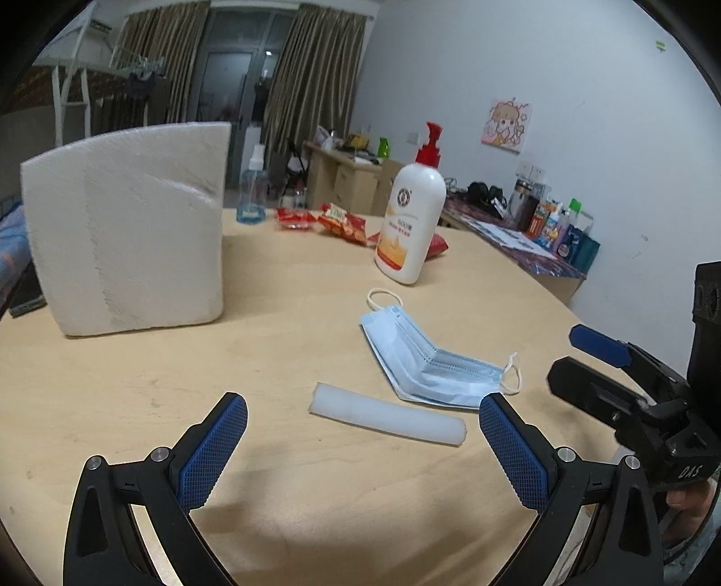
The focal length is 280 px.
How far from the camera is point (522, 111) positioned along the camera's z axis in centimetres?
96.0

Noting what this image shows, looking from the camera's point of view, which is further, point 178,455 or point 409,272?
point 409,272

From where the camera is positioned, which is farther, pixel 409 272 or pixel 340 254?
pixel 340 254

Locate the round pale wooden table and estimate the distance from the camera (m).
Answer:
[280, 359], 0.203 m

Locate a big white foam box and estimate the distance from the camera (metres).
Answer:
(130, 226), 0.131 metres

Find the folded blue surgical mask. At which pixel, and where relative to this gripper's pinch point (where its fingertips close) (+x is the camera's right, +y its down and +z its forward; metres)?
(427,359), offset (0.045, -0.003, 0.054)

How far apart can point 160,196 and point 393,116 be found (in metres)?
2.617

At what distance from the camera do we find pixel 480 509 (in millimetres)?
133

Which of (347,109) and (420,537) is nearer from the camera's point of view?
(420,537)

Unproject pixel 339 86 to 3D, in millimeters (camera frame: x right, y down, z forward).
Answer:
(-283, -2848, 2617)

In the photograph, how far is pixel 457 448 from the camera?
0.171m

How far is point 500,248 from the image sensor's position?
656mm

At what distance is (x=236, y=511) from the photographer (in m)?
0.107

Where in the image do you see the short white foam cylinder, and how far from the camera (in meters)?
(390, 414), 0.176 meters

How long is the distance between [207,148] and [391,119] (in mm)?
2627

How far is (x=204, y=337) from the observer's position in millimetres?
199

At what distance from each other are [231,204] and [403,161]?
1.853 meters

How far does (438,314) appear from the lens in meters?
0.308

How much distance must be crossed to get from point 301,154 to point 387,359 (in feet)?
11.140

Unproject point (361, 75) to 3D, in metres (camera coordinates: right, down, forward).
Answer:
(-0.012, -3.019, 2.556)

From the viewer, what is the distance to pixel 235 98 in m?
2.398
